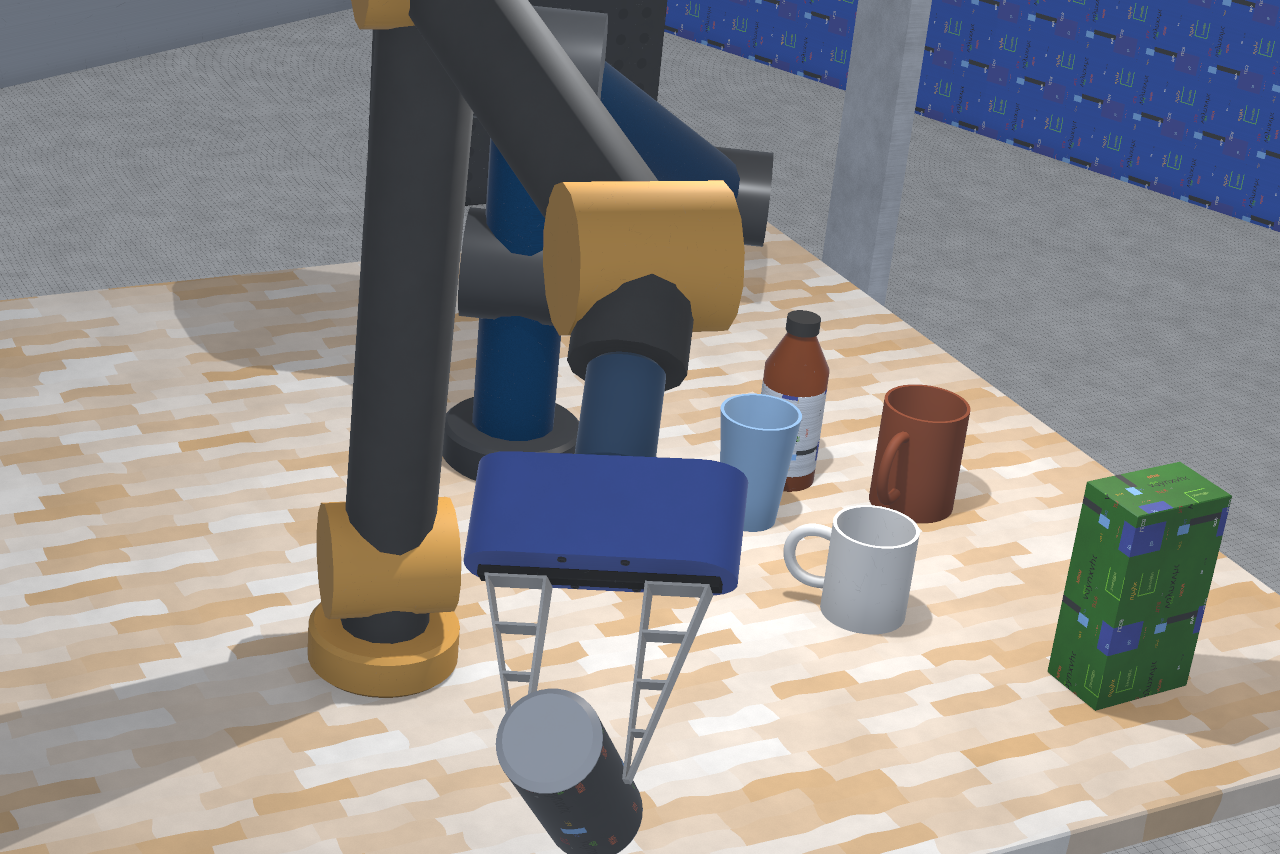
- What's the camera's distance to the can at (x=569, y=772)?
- Estimated at 1.07 m.
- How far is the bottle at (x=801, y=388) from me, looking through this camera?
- Maybe 1.97 m.
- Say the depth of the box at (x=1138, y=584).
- Maybe 1.69 m.
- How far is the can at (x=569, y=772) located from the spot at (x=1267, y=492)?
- They're about 3.18 m apart.
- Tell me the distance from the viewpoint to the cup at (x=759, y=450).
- The depth is 1.90 m.
